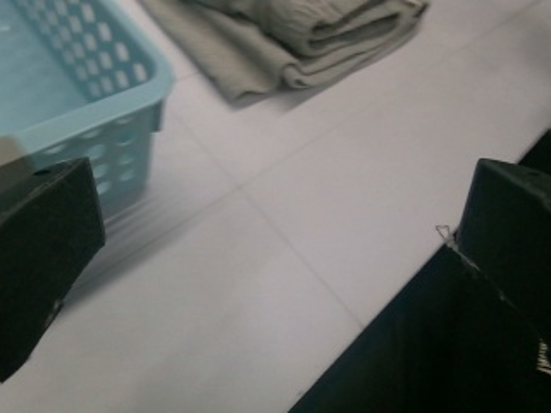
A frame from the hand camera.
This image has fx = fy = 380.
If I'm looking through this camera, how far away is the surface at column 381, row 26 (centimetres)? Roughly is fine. Approximately 33 centimetres.
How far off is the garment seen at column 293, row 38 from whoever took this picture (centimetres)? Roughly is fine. Approximately 27 centimetres.
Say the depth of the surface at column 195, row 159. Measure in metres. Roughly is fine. Approximately 0.23 metres.
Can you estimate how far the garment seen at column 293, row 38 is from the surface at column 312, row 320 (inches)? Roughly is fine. Approximately 8 inches.
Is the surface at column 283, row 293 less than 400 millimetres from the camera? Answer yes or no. Yes.
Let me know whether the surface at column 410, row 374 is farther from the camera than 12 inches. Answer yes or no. No.
